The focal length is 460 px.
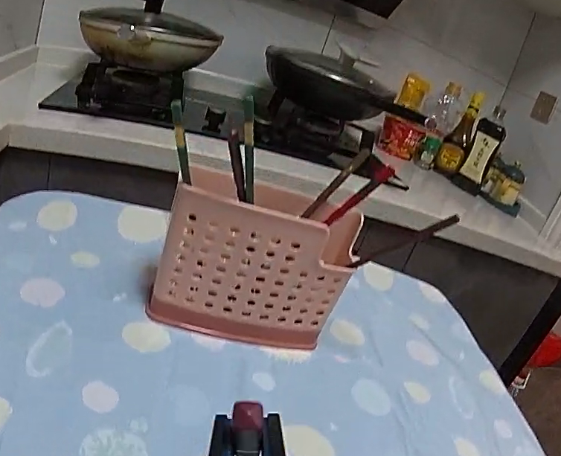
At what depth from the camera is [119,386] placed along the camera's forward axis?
339 mm

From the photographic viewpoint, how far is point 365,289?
0.63 metres

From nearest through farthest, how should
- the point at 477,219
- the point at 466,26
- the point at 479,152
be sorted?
the point at 477,219 → the point at 479,152 → the point at 466,26

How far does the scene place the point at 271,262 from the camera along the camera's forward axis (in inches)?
16.33

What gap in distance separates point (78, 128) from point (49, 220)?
23.8 centimetres

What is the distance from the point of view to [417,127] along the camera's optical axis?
124.4 centimetres

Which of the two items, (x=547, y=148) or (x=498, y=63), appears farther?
(x=498, y=63)

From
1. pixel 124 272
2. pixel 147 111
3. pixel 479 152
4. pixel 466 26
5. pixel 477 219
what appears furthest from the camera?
pixel 466 26

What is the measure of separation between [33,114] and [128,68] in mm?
262

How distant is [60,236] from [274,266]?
267mm

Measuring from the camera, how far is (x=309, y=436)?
0.36 metres

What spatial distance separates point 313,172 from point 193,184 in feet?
1.44

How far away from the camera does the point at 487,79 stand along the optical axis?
1.39 meters

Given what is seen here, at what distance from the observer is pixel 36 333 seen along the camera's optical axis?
1.156ft

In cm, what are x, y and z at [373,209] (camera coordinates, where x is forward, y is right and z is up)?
(84.6, 17.3, 3.8)

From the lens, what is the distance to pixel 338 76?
0.93m

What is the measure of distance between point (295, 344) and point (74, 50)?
1065 mm

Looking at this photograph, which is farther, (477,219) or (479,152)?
(479,152)

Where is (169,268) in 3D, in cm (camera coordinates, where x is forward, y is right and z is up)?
(41.1, -10.2, -3.6)

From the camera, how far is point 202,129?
85.2 cm

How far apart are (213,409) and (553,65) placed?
143.4cm

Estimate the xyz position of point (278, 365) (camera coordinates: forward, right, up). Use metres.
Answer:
(0.435, -0.001, -0.134)

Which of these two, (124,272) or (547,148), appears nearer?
(124,272)
